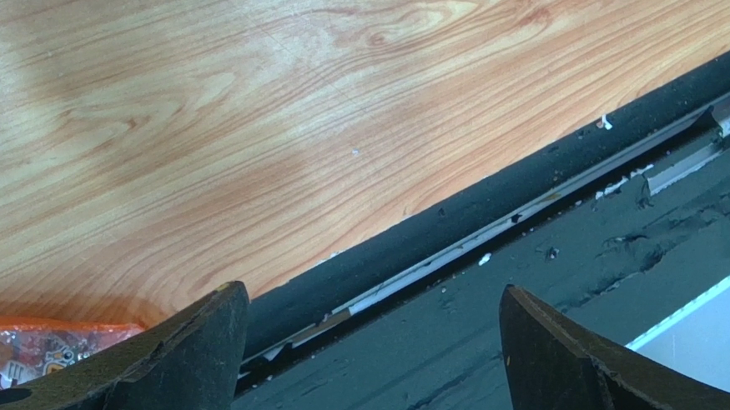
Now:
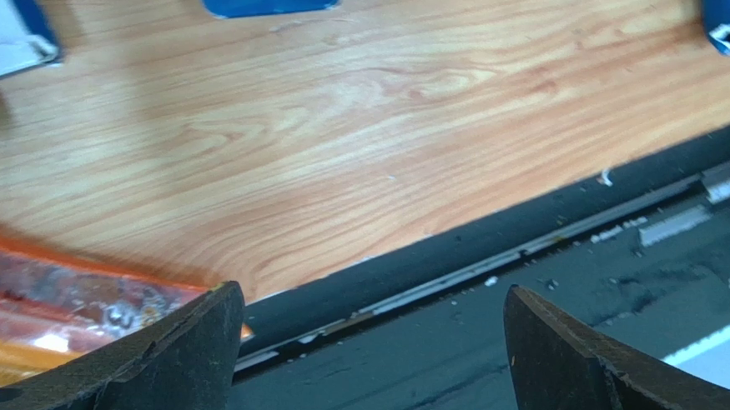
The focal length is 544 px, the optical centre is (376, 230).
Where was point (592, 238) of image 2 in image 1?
[596, 195]
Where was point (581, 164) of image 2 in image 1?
[582, 109]
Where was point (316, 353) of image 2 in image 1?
[286, 373]
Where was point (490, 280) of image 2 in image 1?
[484, 258]
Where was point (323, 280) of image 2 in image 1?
[283, 286]
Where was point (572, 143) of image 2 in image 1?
[571, 85]
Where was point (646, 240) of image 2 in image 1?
[653, 189]
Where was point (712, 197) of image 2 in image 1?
[724, 131]
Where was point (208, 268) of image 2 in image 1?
[131, 296]
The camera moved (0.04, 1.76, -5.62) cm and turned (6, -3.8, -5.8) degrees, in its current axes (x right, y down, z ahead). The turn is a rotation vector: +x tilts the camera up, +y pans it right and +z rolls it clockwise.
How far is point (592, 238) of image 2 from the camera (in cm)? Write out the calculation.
In image 1: (596, 195)
Lens distortion: small
Without the rotation = (596, 195) rotated by (-6, 3.8, 5.8) degrees = (639, 277)
Parallax in x = 639 − 592 = 47 px
Pixels from centre = 639 − 376 = 263 px
Depth = (focal length × move right − pixels from centre × move ahead) / parallax = (544 × 0.04 − 263 × (-5.62)) / 47 = (21.76 − (-1478.06)) / 47 = 1499.82 / 47 = 31.9 cm
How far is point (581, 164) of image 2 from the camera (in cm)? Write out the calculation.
In image 1: (582, 109)
Lens distortion: small
Without the rotation = (582, 109) rotated by (-6, 3.8, 5.8) degrees = (629, 188)
Parallax in x = 629 − 581 = 48 px
Pixels from centre = 629 − 376 = 253 px
Depth = (focal length × move right − pixels from centre × move ahead) / parallax = (544 × 0.04 − 253 × (-5.62)) / 48 = (21.76 − (-1421.86)) / 48 = 1443.62 / 48 = 30.1 cm
